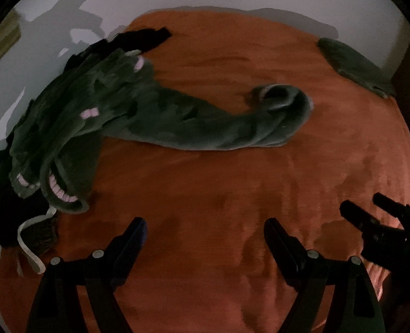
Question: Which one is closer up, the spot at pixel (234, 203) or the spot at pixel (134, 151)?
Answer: spot at pixel (234, 203)

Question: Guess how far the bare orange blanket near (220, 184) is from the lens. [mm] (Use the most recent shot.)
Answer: 260

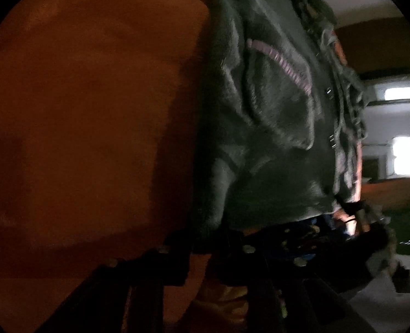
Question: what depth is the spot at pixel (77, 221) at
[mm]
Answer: 80

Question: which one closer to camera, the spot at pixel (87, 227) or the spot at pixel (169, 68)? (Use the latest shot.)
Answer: spot at pixel (87, 227)

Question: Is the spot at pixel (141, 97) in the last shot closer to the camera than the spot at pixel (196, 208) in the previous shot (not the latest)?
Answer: yes

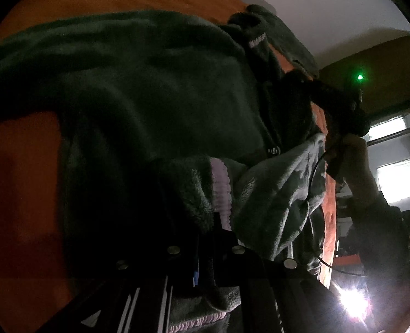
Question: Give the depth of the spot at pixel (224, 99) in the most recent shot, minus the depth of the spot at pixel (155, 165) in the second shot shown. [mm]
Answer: 93

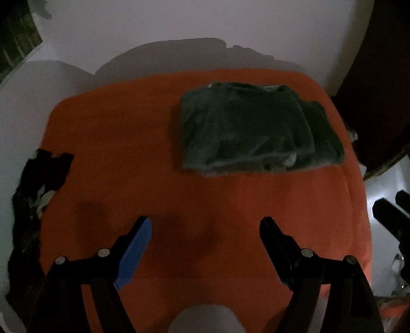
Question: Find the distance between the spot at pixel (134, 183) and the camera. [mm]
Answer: 467

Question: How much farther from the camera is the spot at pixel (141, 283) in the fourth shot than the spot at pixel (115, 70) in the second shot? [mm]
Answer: 263

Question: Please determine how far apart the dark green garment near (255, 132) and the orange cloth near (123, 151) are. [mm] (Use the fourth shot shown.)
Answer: 412

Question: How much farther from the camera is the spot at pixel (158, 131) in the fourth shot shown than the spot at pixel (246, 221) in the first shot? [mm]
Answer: 304

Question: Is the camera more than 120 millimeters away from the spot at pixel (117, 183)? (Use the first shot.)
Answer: yes

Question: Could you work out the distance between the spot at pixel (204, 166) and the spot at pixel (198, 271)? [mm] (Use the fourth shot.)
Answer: 270

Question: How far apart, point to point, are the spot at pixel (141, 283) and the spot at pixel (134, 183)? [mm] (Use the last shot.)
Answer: 289

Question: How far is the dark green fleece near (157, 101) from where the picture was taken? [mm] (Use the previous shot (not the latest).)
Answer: 140

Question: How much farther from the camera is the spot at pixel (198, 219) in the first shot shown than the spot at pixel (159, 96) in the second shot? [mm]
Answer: 138

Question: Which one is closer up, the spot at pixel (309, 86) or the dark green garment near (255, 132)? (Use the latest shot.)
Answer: dark green garment near (255, 132)

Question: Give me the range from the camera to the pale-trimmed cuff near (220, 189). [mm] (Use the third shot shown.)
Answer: 124

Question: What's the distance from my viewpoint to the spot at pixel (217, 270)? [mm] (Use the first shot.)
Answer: 210

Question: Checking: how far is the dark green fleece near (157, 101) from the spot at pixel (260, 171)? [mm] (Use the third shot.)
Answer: 124

